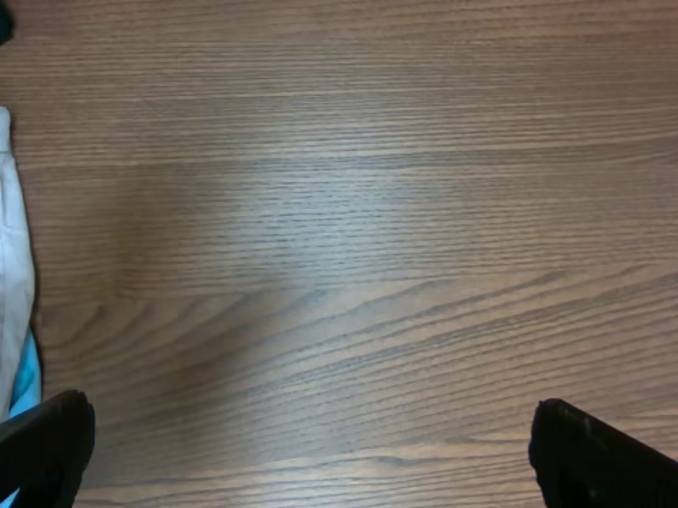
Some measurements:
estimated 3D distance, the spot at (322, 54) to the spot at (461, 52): 0.10 m.
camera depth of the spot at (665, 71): 0.37 m.
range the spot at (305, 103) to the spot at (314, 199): 0.07 m.
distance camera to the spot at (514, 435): 0.35 m.
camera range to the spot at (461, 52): 0.34 m.
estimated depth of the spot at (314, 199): 0.32 m.
